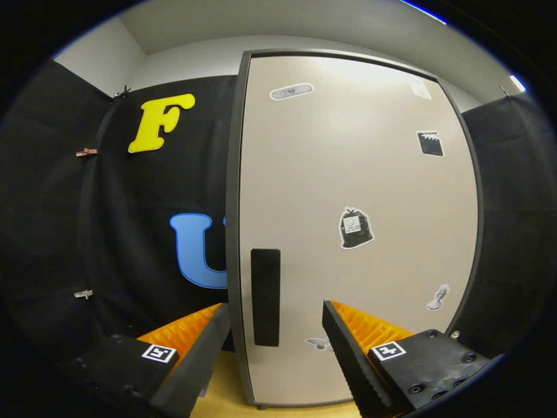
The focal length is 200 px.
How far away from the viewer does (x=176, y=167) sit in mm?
659

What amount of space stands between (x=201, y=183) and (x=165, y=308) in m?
0.541

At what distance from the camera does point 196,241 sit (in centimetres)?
62.6

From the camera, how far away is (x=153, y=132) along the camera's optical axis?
66.7 cm

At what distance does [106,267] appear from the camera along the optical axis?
1.804 feet

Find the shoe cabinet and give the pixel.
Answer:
(352, 235)

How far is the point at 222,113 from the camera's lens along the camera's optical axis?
696 millimetres

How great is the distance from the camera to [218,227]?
0.644 m

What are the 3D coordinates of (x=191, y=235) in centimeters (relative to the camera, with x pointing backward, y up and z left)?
(-62.8, -9.8, 29.0)

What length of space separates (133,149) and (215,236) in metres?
0.549

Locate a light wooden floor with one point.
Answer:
(229,409)

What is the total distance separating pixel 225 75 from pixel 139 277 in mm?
1034

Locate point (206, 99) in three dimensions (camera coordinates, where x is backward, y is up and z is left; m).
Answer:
(-0.700, 0.532, 0.296)

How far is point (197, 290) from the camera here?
609mm

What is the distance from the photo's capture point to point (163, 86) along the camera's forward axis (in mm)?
698

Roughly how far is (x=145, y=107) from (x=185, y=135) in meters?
0.338
